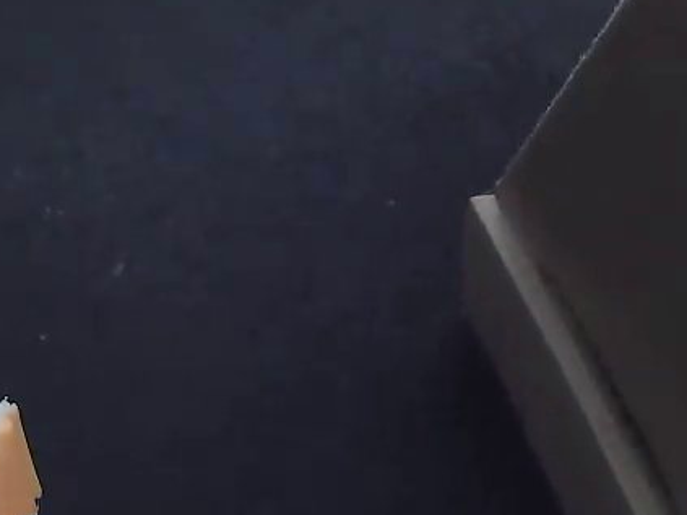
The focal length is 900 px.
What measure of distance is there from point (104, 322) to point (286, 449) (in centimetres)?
7.7

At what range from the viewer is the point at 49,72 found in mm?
337

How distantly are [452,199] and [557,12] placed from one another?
0.091 m

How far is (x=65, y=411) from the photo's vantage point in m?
0.283

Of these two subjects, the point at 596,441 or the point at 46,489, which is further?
the point at 46,489

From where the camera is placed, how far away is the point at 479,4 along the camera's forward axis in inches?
12.88

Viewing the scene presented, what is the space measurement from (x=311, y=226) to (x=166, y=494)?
100 mm

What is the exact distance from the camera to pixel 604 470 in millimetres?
181

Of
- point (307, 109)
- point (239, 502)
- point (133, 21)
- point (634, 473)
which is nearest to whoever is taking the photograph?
point (634, 473)

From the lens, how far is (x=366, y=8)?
0.331 metres

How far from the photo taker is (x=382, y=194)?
0.300 m

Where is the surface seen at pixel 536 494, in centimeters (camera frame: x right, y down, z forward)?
(5.8, 7.1, 25.8)

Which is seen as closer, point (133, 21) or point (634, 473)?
point (634, 473)

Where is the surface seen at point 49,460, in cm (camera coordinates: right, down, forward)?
(-9.8, 6.7, 27.7)

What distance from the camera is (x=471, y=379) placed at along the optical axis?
273 millimetres

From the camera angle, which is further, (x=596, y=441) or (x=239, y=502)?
(x=239, y=502)

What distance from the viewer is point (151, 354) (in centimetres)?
28.7

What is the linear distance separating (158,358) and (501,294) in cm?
12.3

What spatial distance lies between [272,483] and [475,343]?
7.7 centimetres

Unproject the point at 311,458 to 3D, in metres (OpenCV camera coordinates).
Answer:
(-0.010, 0.061, 0.269)

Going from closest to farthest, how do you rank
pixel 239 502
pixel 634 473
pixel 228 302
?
pixel 634 473
pixel 239 502
pixel 228 302

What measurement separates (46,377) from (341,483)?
107mm

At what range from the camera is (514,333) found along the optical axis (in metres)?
0.219
